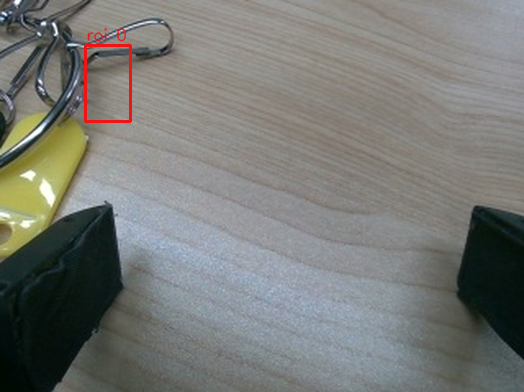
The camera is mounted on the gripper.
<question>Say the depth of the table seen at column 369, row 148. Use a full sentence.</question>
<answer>In camera coordinates, the table seen at column 369, row 148 has a depth of 4.6 inches.</answer>
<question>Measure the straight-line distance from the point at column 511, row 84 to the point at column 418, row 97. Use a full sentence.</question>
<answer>Measured point to point, the point at column 511, row 84 and the point at column 418, row 97 are 1.5 inches apart.</answer>
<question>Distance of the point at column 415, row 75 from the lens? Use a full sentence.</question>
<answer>The point at column 415, row 75 has a depth from the camera of 5.3 inches.</answer>
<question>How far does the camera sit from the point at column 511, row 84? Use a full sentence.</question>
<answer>The distance from the camera to the point at column 511, row 84 is 5.2 inches.</answer>
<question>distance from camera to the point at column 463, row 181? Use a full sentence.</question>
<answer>From where the picture was taken, the point at column 463, row 181 is about 4.5 inches away.</answer>
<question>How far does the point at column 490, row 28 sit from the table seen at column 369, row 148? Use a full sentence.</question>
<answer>Measured point to point, the table seen at column 369, row 148 and the point at column 490, row 28 are 3.4 inches apart.</answer>
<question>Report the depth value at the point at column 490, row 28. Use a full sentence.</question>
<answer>The camera sees the point at column 490, row 28 at a depth of 5.8 inches.</answer>
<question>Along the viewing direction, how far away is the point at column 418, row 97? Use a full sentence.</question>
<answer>The z-distance from the camera to the point at column 418, row 97 is 5.1 inches.</answer>
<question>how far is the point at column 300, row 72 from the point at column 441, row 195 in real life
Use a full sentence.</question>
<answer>The 3D distance between the point at column 441, row 195 and the point at column 300, row 72 comes to 2.6 inches.</answer>
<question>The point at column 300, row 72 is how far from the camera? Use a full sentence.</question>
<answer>In this image, the depth of the point at column 300, row 72 is roughly 5.2 inches.</answer>
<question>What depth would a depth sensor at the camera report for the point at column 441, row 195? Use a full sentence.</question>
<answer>Relative to the camera, the point at column 441, row 195 sits at a depth of 4.4 inches.</answer>
